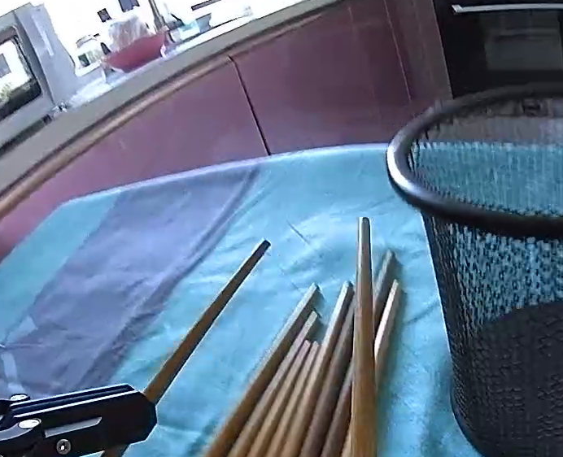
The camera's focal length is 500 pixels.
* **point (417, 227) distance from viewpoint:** 26.6 cm
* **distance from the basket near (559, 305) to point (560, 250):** 1.6 cm
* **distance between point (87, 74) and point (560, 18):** 184.4 cm
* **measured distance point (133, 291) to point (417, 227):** 18.3 cm
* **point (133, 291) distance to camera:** 31.9 cm
